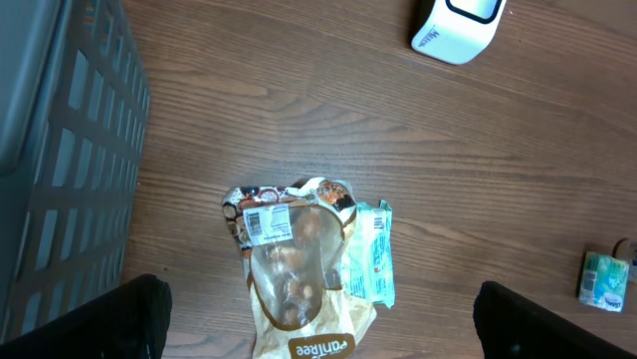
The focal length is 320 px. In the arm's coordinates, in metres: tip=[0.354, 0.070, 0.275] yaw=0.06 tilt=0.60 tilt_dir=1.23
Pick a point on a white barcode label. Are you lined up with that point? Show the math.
White barcode label: pixel (266, 219)
Going straight down, the gripper lands at: (256, 233)
Gap right in the image ≈ 0.010 m
Gap up in the image ≈ 0.015 m
Image right, in the arm's axes = (cos(yaw), sin(yaw)) = (cos(0.06), sin(0.06)) = (0.998, 0.060)
Image up, in the arm's axes = (-sin(yaw), cos(yaw)) = (-0.060, 0.998)
Move = gap right × image right + gap up × image up = 0.010 × (0.998, 0.060) + 0.015 × (-0.060, 0.998) = (0.009, 0.016) m
Goal = tip + move = (0.354, 0.070) + (0.009, 0.016) = (0.363, 0.086) m
Length of the move = √(0.009² + 0.016²) = 0.018 m
Lined up (within 0.02 m)? 0.018 < 0.02, so yes
